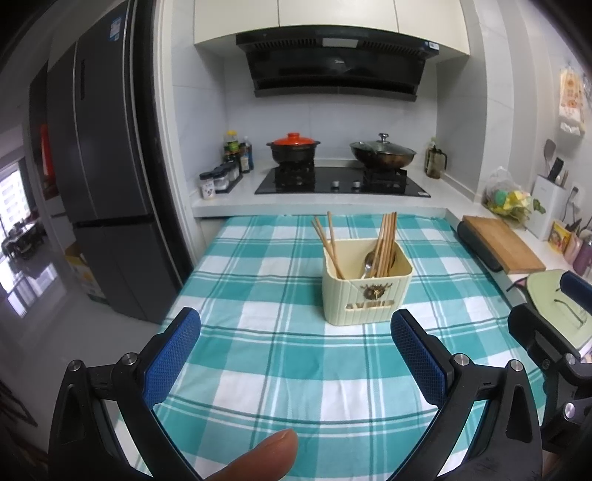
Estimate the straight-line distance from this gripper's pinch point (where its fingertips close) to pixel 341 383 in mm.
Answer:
287

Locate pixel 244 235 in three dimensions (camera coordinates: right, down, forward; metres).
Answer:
(-0.165, -0.033, 0.747)

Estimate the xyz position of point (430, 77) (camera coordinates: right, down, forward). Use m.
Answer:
(0.805, -0.992, 0.896)

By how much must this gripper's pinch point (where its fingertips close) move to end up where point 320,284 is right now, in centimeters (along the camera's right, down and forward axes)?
(6.2, 5.8, 40.7)

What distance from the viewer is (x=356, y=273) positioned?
1.678ft

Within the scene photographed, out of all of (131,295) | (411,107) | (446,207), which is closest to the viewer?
(446,207)

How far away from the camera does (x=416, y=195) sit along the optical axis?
2.790 ft

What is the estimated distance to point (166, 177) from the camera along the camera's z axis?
71.4cm

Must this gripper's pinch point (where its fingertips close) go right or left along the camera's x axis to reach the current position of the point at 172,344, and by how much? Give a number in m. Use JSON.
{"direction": "left", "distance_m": 0.051}

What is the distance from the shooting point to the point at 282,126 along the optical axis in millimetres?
1181

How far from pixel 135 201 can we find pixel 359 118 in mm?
1210

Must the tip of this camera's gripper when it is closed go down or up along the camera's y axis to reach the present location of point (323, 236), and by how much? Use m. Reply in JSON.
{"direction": "up", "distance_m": 0.052}

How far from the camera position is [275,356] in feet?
1.25

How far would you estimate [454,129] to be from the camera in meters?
0.87

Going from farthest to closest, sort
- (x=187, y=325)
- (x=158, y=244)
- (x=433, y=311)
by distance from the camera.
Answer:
(x=158, y=244) > (x=433, y=311) > (x=187, y=325)

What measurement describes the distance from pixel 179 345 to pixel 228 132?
125.3 cm

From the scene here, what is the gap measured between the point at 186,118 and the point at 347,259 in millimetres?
803

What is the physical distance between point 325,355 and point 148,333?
1.38m

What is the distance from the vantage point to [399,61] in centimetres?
75.2

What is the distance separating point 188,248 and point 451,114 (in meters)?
1.47

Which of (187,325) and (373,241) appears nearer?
(187,325)

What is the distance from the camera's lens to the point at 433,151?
1.04 metres

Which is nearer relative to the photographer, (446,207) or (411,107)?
(446,207)

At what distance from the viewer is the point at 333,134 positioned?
1.19 m

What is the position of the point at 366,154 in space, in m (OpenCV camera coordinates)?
(0.308, -0.389, 0.891)

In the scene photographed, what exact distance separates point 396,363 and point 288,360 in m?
0.20
